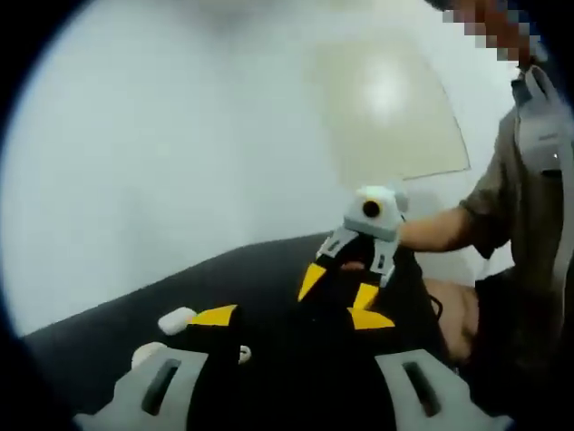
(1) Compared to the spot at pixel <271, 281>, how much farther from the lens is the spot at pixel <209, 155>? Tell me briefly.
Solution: About 0.498 m.
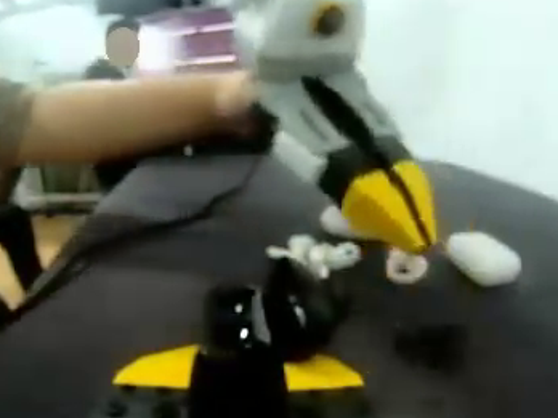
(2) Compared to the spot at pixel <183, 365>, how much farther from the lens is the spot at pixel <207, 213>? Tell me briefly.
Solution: About 0.233 m.
